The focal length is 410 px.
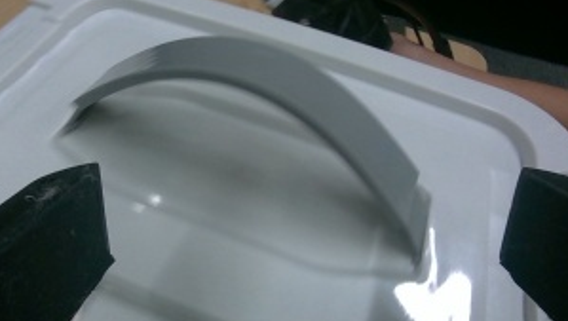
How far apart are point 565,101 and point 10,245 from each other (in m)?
0.338

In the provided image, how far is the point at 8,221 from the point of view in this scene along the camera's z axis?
6.2 centimetres

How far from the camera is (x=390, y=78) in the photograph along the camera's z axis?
211 millimetres

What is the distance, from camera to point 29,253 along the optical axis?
0.201 feet

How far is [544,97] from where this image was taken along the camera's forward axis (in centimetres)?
29.3

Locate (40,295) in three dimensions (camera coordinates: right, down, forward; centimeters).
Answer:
(-3.9, 2.2, 6.4)

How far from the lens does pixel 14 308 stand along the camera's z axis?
0.058 metres

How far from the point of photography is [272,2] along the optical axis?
236mm

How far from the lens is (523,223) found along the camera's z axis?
0.273 feet

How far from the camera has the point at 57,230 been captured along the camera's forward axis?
6.8cm

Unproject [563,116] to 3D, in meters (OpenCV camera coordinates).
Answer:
(0.192, -0.030, 0.292)

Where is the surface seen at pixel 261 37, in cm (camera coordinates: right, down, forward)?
(-1.2, -6.5, 21.8)

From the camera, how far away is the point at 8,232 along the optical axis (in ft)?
0.193
